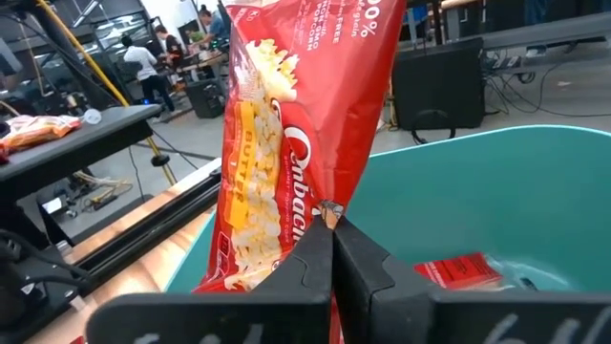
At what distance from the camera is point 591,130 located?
0.187 m

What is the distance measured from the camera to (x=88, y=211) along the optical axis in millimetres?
2936

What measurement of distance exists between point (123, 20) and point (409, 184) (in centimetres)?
529.6

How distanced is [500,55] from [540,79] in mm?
400

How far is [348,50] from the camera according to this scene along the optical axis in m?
0.100

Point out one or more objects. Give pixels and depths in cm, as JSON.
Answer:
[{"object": "orange-and-white packet", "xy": [38, 125], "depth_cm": 73.3}]

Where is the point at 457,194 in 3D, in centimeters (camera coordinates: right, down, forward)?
(12.1, 1.6, 24.2)

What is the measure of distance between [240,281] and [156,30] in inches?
203.31

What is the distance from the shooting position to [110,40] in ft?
13.897

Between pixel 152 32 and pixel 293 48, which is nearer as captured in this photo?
pixel 293 48

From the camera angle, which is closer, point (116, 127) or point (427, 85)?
point (116, 127)

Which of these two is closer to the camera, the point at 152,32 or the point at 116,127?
the point at 116,127

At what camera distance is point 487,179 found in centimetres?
22.9

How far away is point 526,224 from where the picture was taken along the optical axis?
0.229 m

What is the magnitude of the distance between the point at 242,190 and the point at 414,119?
2241mm

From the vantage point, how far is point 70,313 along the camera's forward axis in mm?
384

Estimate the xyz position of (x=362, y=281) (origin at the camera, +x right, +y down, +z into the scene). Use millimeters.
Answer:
(13, 23, 66)

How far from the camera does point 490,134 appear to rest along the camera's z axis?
22.0 cm
